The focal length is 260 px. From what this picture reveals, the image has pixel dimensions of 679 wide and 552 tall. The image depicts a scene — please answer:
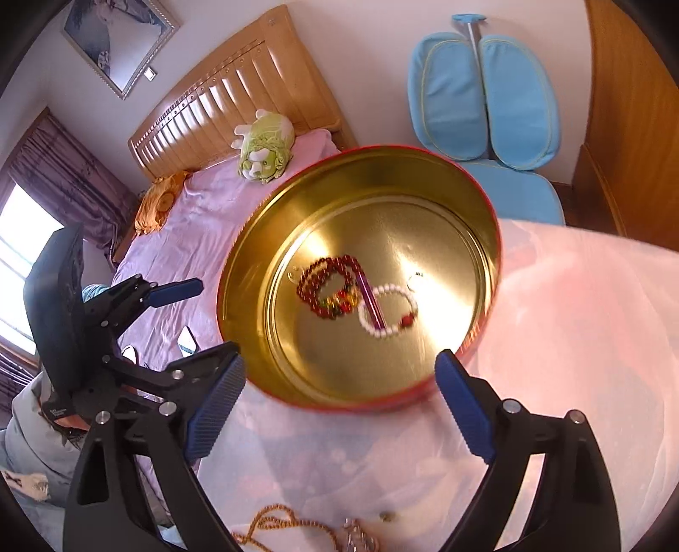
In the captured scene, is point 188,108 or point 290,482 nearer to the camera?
point 290,482

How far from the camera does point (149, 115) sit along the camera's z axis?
1.072 meters

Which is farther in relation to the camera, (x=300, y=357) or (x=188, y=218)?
(x=188, y=218)

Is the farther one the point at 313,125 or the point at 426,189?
the point at 313,125

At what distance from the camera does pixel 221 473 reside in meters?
0.237

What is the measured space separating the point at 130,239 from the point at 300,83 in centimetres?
224.0

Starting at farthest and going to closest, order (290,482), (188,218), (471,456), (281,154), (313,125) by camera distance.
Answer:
(188,218) > (313,125) > (281,154) > (290,482) > (471,456)

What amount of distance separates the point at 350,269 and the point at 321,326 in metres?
0.071

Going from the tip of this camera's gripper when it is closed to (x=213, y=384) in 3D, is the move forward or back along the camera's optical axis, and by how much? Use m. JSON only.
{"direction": "back", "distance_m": 0.046}

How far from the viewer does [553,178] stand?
33.99 inches

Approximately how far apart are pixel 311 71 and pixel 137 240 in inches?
67.35

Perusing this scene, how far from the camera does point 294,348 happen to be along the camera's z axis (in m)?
0.277

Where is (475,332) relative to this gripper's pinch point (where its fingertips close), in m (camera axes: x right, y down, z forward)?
(0.077, -0.007, 0.009)

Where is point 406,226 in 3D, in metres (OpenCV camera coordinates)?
(0.074, -0.065, 0.290)

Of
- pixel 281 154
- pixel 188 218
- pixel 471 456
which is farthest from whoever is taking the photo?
pixel 188 218

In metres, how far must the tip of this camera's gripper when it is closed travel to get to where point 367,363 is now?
0.117

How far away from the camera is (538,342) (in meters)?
0.182

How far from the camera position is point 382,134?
105.5 cm

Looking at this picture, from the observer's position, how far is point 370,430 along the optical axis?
0.211 metres

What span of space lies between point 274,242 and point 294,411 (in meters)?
0.207

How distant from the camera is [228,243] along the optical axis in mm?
848

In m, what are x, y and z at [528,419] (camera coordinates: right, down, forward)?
(0.062, 0.046, 0.061)

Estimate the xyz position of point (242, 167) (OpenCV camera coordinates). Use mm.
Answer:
(-370, -426, 841)

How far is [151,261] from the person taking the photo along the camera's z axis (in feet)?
3.807

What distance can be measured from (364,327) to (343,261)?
8.3 cm

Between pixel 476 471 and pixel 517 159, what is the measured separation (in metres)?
0.776

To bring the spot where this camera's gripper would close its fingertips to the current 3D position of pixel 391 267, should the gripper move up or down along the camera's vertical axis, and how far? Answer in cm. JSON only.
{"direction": "up", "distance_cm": 5.3}
